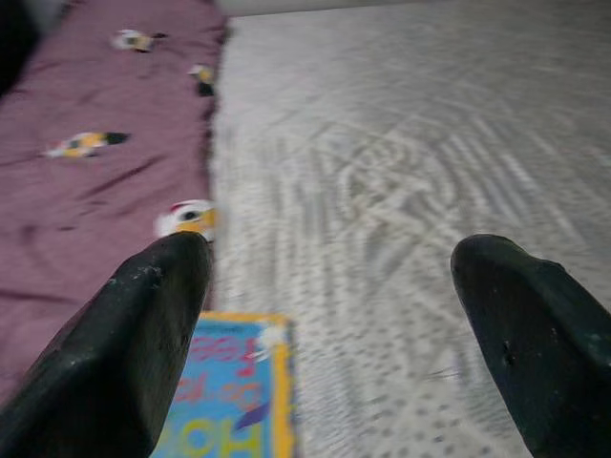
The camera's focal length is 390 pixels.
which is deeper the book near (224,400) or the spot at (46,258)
The spot at (46,258).

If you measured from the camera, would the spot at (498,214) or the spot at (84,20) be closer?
The spot at (498,214).

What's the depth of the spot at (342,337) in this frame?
43 cm.

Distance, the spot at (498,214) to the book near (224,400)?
44 cm.

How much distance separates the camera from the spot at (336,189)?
61 cm.

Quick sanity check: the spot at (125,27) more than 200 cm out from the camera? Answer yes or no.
No.

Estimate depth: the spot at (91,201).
58 cm.

